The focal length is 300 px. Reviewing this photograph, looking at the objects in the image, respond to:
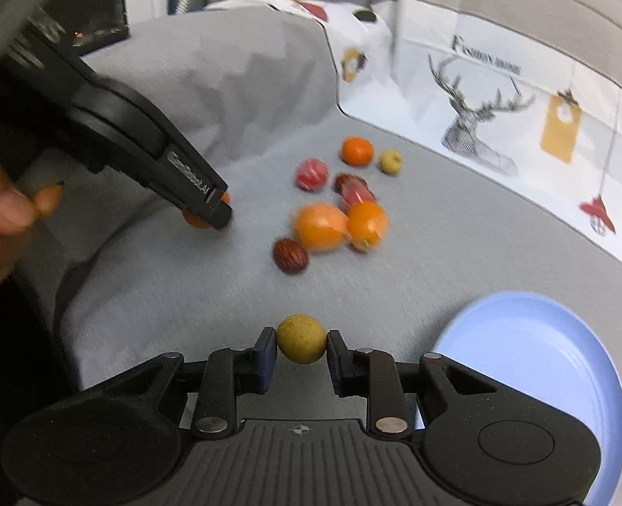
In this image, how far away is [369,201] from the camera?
10.41 inches

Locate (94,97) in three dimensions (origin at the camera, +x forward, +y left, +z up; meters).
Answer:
(0.069, 0.068, 0.050)

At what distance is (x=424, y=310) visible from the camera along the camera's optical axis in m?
0.21

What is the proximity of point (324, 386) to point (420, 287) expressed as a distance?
0.11m

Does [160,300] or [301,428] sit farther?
[160,300]

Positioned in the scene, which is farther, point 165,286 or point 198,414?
point 165,286

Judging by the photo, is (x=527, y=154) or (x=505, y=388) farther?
(x=527, y=154)

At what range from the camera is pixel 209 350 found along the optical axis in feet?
0.60

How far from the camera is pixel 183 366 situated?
0.09m

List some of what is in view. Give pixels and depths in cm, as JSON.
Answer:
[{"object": "grey cloth", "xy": [182, 297], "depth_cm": 20.9}, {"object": "red fruit", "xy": [312, 174], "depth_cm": 28.6}, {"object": "light blue plate", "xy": [550, 358], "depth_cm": 17.4}, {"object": "small yellow-green fruit", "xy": [301, 338], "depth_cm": 13.3}, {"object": "yellow fruit", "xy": [391, 161], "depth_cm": 32.0}, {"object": "brown date", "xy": [290, 255], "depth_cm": 22.2}]

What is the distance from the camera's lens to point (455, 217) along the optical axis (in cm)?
28.9

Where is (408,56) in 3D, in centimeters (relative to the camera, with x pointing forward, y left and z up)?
(43.7, -17.4, 34.8)

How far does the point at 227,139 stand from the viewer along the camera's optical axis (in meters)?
0.30

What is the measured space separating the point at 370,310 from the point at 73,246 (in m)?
0.23

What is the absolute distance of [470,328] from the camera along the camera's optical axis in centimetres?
18.6

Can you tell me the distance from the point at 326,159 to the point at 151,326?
10.15 inches

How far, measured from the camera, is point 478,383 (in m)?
0.07

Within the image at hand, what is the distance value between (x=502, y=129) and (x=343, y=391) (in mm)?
477
